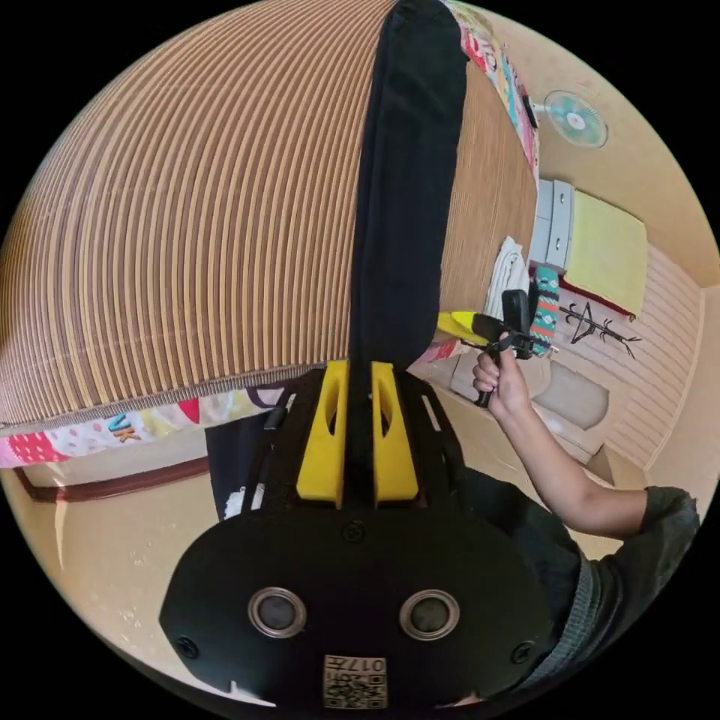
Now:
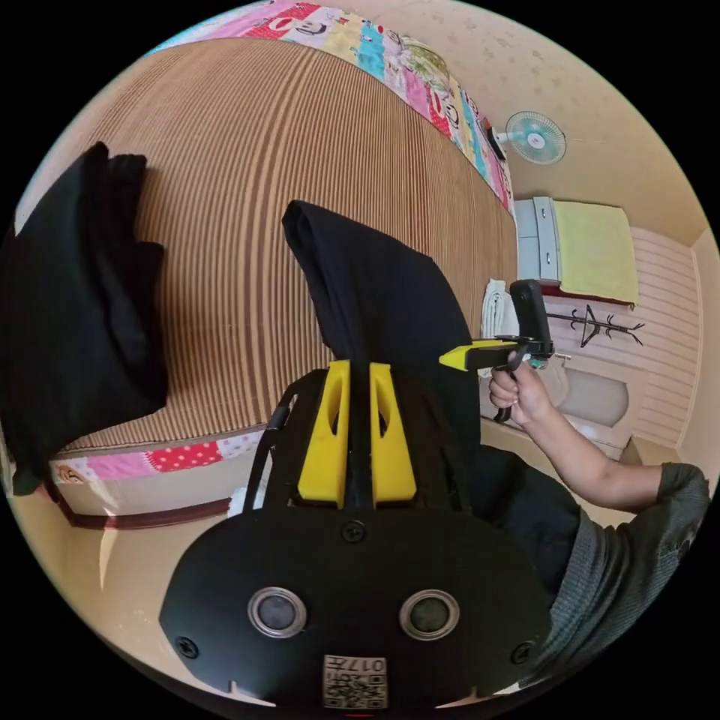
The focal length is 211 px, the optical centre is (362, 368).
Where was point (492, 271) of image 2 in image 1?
[510, 229]
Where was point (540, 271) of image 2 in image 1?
[547, 254]
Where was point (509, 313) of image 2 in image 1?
[522, 283]
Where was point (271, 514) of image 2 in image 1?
on the gripper
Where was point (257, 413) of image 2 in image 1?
[80, 386]
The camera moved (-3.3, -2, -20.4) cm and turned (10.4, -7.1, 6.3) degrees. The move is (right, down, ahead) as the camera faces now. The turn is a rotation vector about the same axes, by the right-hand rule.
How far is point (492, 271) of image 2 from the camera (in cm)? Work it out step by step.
Match in image 1: (510, 229)
Lens distortion: too large to triangulate
Depth ≈ 72.8 cm
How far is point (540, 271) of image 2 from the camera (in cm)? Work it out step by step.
Match in image 1: (547, 254)
Lens distortion: too large to triangulate
Depth ≈ 130.7 cm
